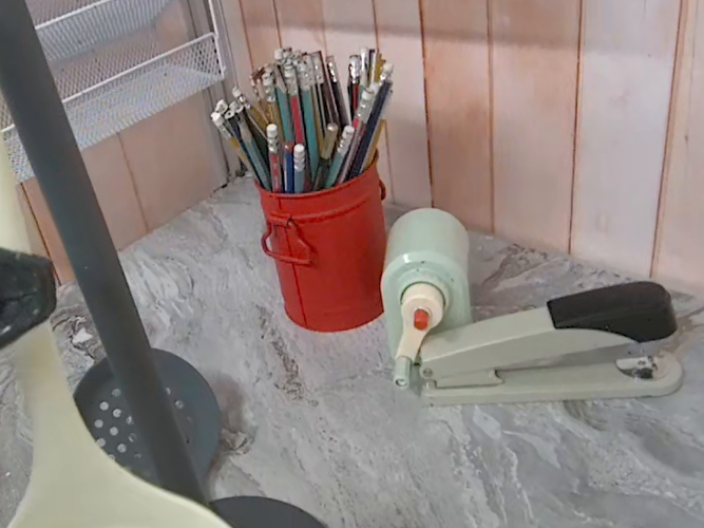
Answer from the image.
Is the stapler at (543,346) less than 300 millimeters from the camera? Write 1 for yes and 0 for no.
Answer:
0
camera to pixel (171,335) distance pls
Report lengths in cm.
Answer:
About 60 centimeters
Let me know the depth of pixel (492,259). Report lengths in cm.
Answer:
About 62 centimeters
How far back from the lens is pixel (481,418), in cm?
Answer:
About 48 centimeters
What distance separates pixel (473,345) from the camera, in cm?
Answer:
About 48 centimeters
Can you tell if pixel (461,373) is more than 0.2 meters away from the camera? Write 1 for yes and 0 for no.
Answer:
1
